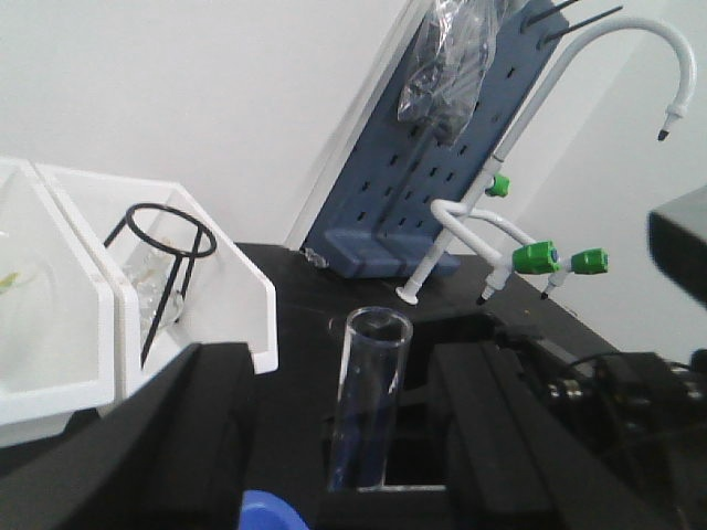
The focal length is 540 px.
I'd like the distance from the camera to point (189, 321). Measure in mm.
558 millimetres
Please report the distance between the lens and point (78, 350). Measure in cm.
37.6 centimetres
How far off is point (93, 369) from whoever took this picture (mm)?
371 millimetres
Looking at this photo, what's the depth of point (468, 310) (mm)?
1055 millimetres
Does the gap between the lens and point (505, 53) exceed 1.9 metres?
no
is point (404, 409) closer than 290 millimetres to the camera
yes
